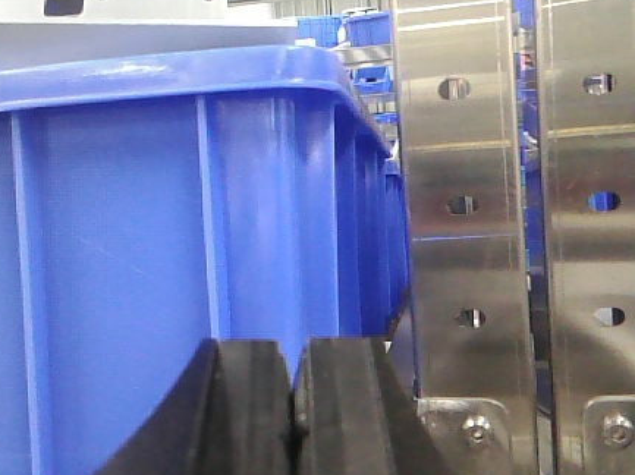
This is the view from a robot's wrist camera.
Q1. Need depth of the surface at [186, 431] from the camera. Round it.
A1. Roughly 9 cm

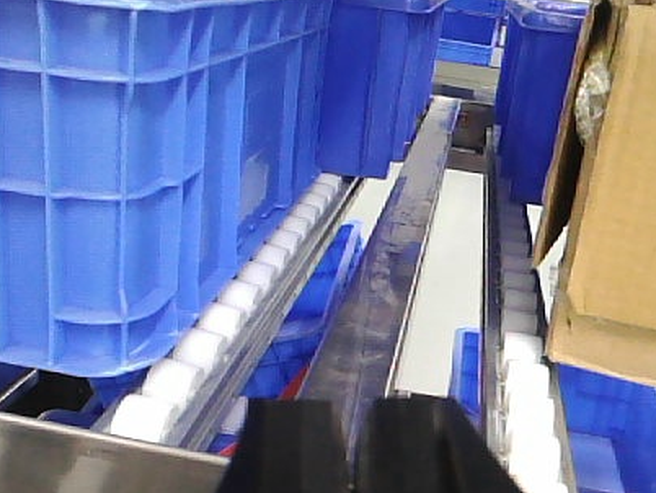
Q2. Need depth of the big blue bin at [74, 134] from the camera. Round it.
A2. Roughly 34 cm

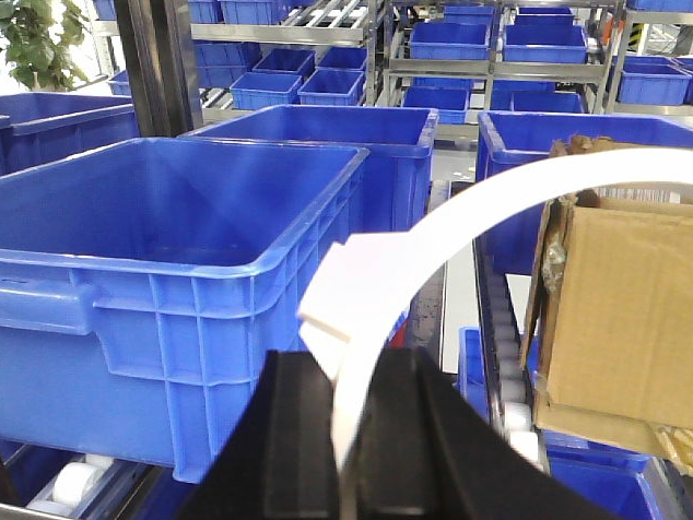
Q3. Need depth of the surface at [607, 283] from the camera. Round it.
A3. Roughly 40 cm

